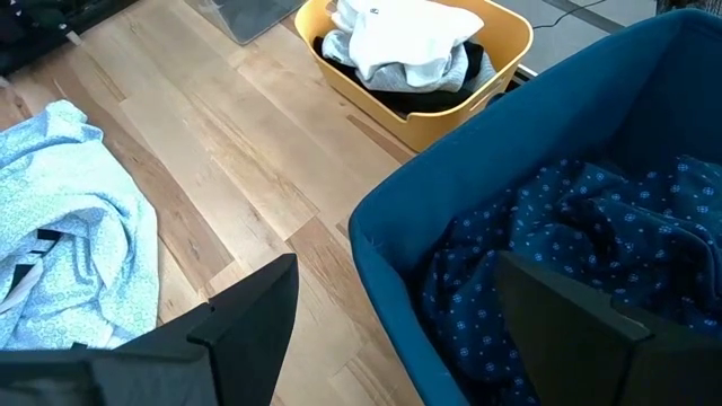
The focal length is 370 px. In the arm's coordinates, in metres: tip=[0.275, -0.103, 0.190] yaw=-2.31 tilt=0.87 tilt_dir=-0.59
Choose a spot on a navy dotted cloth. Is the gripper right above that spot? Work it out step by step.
Navy dotted cloth: at (587, 238)
Where the gripper would land: (419, 329)
Offset right in the picture ≈ 0.102 m
Offset up in the picture ≈ 0.050 m
Picture right, in the arm's axes = (cos(yaw), sin(yaw)) = (cos(-2.31), sin(-2.31)) = (-0.674, -0.739)
Picture up, in the arm's axes = (-sin(yaw), cos(yaw)) = (0.739, -0.674)
Move = offset right × picture right + offset up × picture up = 0.102 × (-0.674, -0.739) + 0.050 × (0.739, -0.674) = (-0.032, -0.109) m
Target = tip + move = (0.275, -0.103) + (-0.032, -0.109) = (0.243, -0.212) m
Length of the move = √((-0.032)² + (-0.109)²) = 0.114 m
Lined up (within 0.02 m)? 0.114 ≥ 0.02, so no
